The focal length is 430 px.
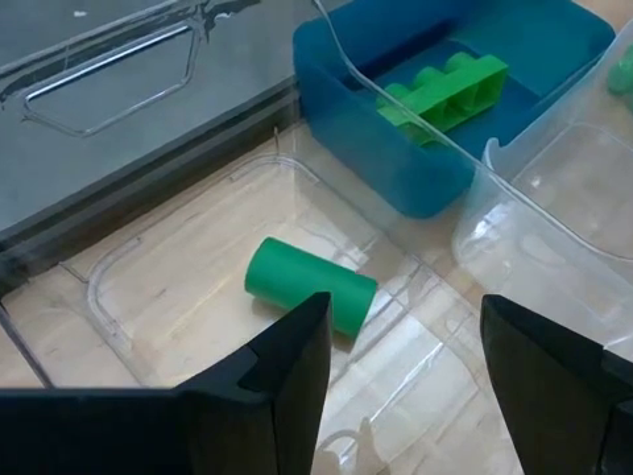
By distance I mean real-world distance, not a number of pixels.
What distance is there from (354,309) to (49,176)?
16.5cm

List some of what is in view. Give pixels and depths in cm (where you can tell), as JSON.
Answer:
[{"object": "clear tub", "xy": [183, 285]}, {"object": "long green block", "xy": [441, 90], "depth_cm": 27.8}, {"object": "small green block", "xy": [309, 285]}]

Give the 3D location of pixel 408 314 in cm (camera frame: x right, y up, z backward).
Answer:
(5.1, -4.3, -23.2)

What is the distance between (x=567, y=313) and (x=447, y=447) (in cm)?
10.7

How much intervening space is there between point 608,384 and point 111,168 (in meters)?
0.25

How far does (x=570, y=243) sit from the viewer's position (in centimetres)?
16.9

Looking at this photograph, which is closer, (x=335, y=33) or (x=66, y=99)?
(x=66, y=99)

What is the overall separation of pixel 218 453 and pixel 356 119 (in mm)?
215

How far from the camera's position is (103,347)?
222 mm

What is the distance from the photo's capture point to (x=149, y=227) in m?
0.26

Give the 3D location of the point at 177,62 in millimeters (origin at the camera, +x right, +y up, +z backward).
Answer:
(-75, 96, -242)

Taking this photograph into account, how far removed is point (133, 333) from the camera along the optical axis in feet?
0.74

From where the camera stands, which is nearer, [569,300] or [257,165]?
[569,300]

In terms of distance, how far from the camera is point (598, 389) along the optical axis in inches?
2.25

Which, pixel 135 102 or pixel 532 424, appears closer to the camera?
pixel 532 424

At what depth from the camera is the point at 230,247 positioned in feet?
0.82

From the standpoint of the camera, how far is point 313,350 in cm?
8.1

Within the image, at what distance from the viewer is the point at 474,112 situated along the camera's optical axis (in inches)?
11.93
